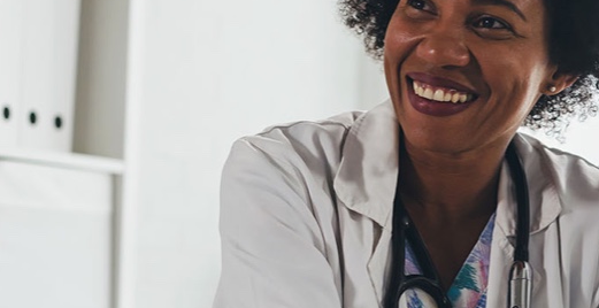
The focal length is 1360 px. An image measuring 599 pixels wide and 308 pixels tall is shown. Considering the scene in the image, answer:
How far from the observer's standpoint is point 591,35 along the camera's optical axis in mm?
2081

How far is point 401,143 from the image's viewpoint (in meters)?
1.95

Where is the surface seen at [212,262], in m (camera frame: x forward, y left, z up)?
(3.93, 0.25, -0.31)

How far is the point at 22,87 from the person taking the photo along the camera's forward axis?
2.64 metres

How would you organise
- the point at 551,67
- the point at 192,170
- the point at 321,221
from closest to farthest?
1. the point at 321,221
2. the point at 551,67
3. the point at 192,170

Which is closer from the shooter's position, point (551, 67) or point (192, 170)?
point (551, 67)

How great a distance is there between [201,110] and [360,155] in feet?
6.80

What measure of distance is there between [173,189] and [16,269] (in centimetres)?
124

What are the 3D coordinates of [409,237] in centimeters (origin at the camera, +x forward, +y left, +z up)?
(182, -15, -11)

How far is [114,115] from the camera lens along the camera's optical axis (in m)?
2.84

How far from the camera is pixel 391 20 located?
2.05 m

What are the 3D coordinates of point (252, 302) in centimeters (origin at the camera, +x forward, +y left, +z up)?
(161, 6, -18)

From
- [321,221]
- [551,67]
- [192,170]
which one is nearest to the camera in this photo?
[321,221]

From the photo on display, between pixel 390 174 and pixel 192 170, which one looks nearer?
pixel 390 174

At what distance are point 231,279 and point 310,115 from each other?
2.80m

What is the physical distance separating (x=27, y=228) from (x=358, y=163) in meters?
0.95

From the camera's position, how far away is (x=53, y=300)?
104 inches

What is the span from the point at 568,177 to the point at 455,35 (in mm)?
262

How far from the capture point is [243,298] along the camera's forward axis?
162cm

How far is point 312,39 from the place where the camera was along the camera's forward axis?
14.6 feet

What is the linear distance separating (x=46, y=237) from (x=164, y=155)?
114cm

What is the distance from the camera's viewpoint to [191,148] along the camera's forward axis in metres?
3.86

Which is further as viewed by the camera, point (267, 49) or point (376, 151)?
point (267, 49)
